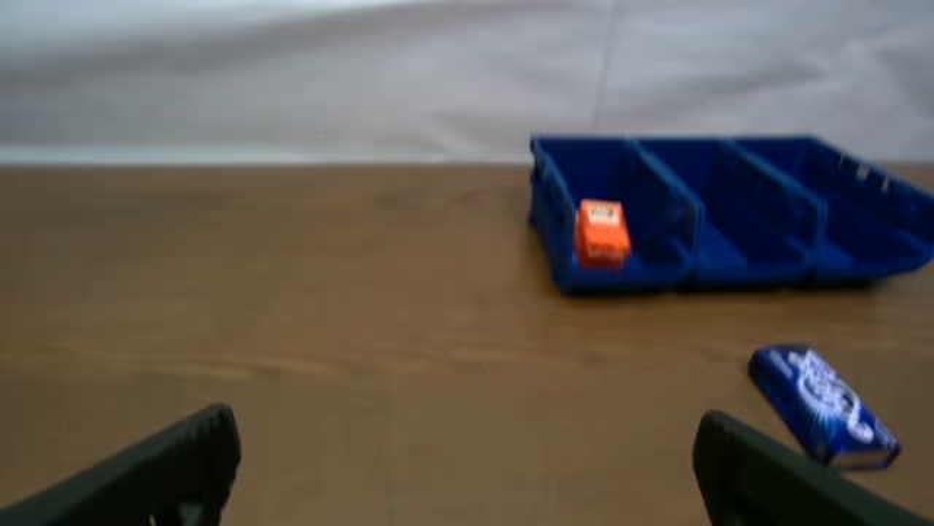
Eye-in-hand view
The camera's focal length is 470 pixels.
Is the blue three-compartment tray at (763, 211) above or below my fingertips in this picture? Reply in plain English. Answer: The blue three-compartment tray at (763, 211) appears above the fingertips in the picture.
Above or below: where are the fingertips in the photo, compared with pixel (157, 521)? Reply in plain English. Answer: The fingertips appear above pixel (157, 521) in the photo.
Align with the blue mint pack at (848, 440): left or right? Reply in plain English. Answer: Right, that's it.
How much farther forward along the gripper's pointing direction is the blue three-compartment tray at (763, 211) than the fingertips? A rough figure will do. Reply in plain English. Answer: Something like 33 cm.
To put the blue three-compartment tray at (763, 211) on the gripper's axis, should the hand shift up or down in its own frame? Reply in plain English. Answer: Move down.
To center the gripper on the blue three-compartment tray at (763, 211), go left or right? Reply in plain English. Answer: Going by the photo, right.
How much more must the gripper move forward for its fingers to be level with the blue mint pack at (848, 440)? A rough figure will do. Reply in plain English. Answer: About 13 cm.
